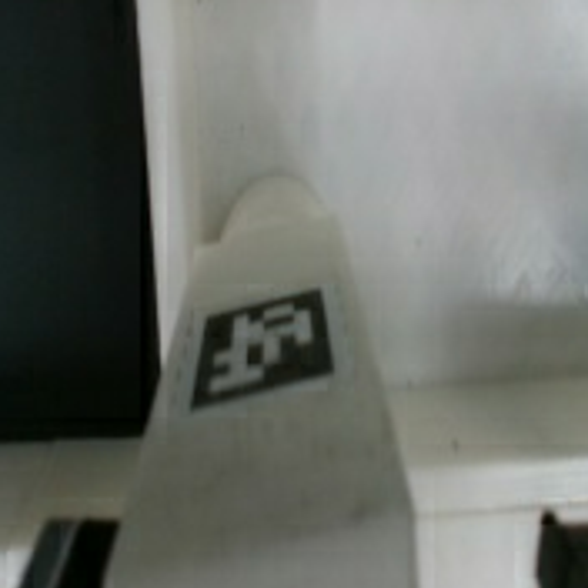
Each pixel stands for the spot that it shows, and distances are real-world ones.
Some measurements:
**What's the distance between the spot at [419, 195] and the spot at [339, 175]?**
21 mm

**How far apart, point to point, are the spot at [98, 35] and the spot at [71, 252]?**
32 mm

**Quick one: depth of the spot at [486, 302]?**
140 mm

**Find the distance between the spot at [466, 429] and the camera.**
130 mm

